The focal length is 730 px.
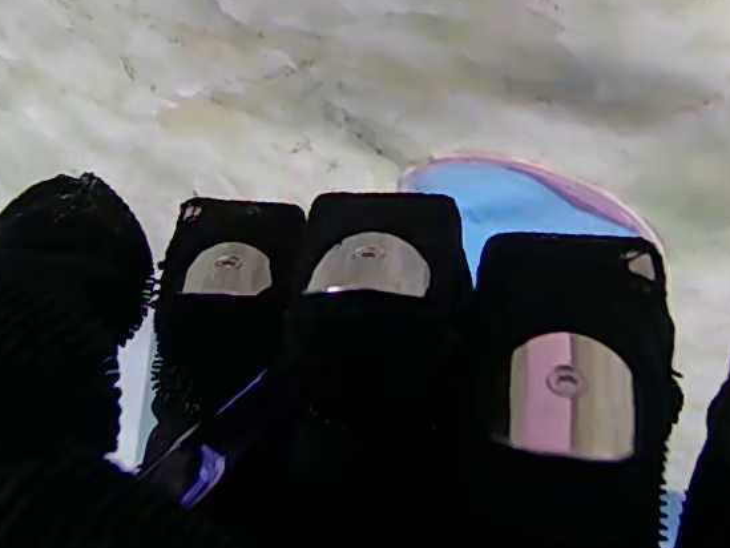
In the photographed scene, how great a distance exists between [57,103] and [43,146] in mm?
48

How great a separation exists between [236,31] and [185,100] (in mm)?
47

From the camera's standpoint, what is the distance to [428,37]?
0.537 feet

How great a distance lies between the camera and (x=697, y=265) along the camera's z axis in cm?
19.6

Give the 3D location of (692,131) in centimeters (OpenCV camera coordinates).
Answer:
(7.1, -3.1, 15.5)

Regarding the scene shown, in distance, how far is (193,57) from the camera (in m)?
0.207

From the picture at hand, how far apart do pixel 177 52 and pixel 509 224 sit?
109 mm

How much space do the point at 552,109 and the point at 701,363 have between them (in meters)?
0.122

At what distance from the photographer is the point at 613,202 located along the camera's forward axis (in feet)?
0.613

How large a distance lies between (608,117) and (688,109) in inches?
0.68

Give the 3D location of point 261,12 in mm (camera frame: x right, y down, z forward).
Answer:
(-26, -65, 178)

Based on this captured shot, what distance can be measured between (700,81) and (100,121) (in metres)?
0.207

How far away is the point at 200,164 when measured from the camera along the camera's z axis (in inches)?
10.32

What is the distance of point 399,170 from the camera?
0.702 feet

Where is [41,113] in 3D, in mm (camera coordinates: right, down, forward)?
(-125, -63, 281)

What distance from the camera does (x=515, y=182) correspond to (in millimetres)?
196

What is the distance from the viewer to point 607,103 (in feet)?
0.520

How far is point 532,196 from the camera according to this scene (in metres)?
0.198

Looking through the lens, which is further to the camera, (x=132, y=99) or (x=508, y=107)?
(x=132, y=99)
